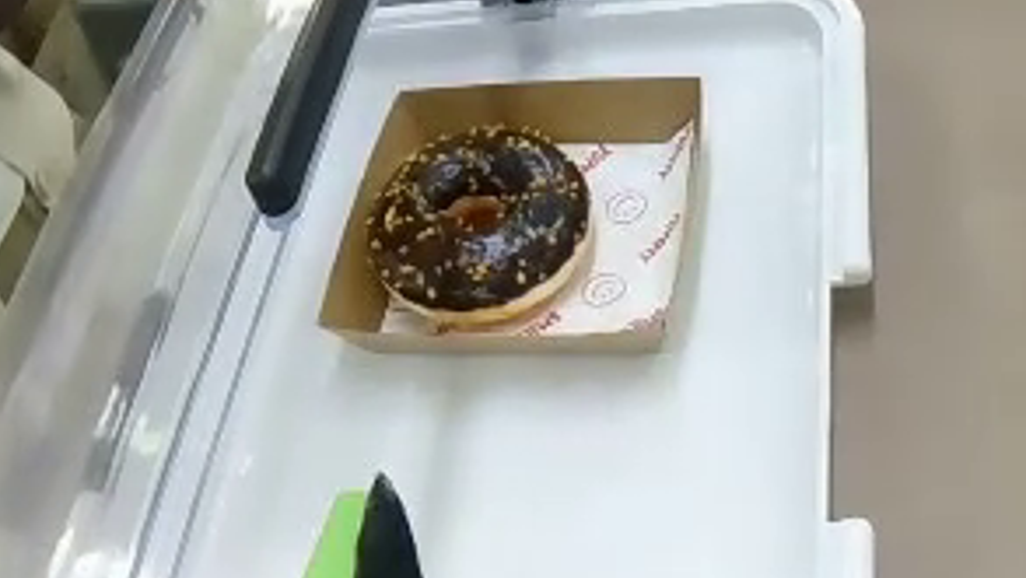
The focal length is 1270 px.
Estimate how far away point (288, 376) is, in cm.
50.8
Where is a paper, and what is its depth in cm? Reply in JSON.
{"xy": [639, 180], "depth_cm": 54.1}
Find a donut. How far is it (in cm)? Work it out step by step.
Position in the image: (477, 232)
Edge pixels: (369, 227), (590, 227)
Size in the image = 590 - 369 = 221 px
Actual size ≈ 9.1 cm
Distance = focal length · actual size / size in the image = 1270 · 9.1 / 221 = 52.3 cm
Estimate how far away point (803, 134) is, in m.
0.540
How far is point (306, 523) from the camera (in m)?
0.457
